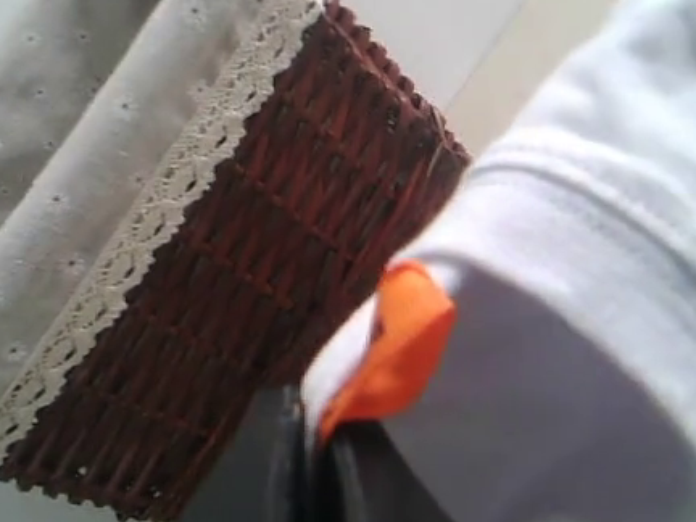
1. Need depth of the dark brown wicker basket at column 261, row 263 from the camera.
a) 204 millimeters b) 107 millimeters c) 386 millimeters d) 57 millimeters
c
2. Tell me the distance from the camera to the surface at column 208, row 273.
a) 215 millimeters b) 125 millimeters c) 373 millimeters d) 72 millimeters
c
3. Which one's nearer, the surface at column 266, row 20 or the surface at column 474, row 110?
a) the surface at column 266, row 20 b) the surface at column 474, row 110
a
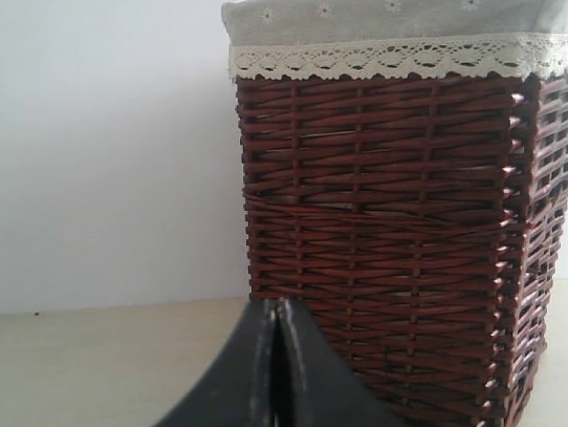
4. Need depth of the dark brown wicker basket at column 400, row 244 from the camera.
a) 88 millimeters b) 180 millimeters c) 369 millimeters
c
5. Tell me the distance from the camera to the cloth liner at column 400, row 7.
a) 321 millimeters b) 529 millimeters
a
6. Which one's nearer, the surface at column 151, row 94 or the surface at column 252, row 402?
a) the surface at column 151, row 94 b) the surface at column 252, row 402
b
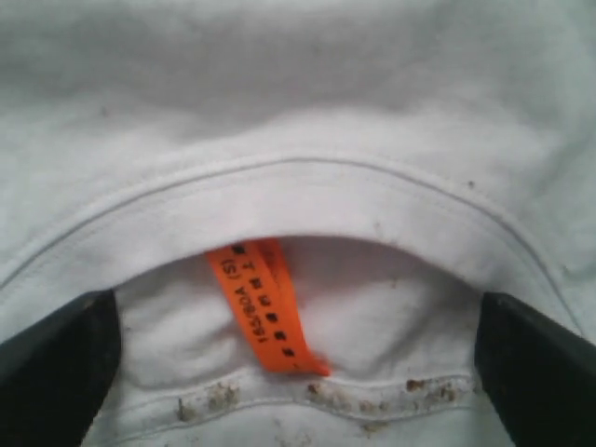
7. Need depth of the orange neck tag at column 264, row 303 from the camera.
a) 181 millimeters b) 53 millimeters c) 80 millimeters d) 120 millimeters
d
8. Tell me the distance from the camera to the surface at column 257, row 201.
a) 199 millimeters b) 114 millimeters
b
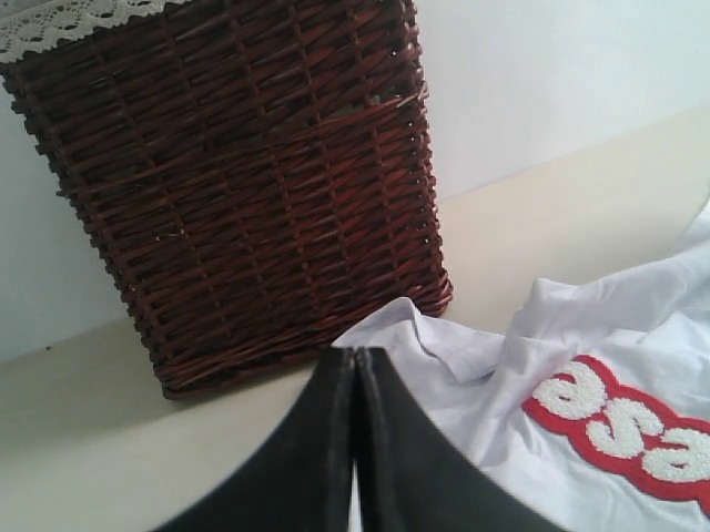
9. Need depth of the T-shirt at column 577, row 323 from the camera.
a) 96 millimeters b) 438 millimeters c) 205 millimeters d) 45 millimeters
b
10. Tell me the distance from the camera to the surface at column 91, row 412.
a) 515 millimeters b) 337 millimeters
a
